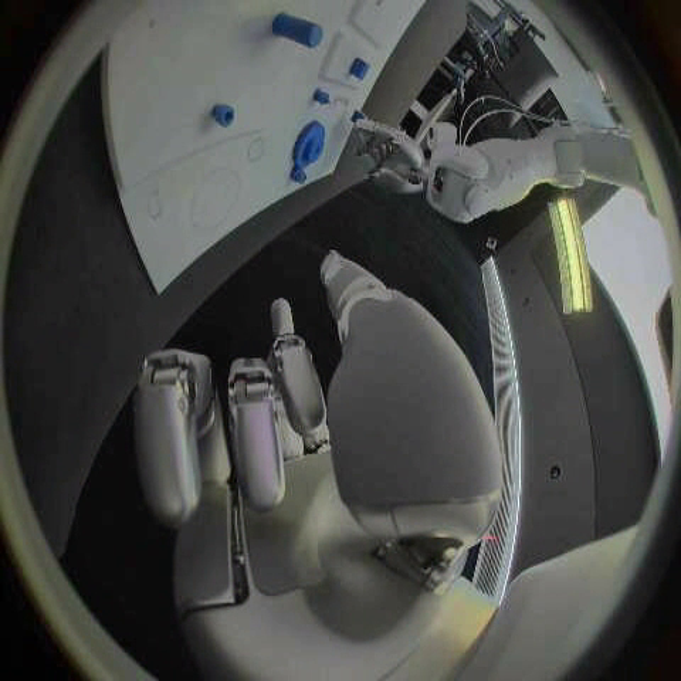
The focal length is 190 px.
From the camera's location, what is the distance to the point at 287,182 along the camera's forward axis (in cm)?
26.0

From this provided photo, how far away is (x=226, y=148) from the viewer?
12.8 cm

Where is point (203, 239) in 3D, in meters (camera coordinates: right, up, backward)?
(-0.154, 0.095, -0.182)

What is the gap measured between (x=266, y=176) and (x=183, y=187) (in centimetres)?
12.1

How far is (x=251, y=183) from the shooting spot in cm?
19.5

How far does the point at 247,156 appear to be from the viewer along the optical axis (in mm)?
159

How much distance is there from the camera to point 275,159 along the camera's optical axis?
201 millimetres

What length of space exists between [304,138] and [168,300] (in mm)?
246

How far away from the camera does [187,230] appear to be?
152 millimetres

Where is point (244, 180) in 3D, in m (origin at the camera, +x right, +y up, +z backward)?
(-0.106, 0.150, -0.181)

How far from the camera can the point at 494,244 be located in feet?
6.665

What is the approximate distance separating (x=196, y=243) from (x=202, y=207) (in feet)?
0.125

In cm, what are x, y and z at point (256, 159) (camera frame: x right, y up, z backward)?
(-9.1, 16.6, -17.2)

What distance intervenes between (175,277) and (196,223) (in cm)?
5.8

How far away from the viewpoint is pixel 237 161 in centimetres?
15.1

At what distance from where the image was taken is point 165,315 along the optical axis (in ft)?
0.641
